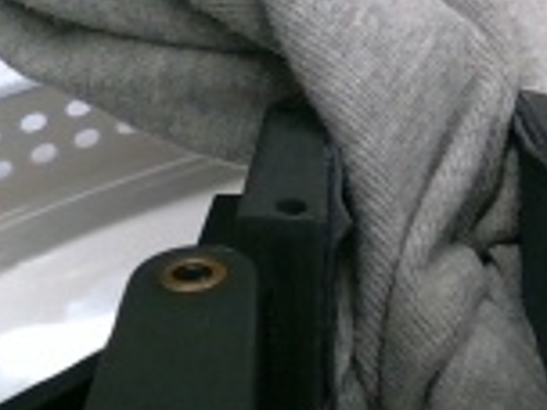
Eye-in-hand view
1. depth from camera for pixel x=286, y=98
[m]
0.111 m
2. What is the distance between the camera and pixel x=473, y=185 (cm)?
10.1 cm
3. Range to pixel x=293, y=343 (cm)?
8.3 cm
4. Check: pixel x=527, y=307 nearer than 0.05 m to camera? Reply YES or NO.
NO
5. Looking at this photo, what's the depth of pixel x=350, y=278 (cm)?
9.9 cm
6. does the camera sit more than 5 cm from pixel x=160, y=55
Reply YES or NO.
YES
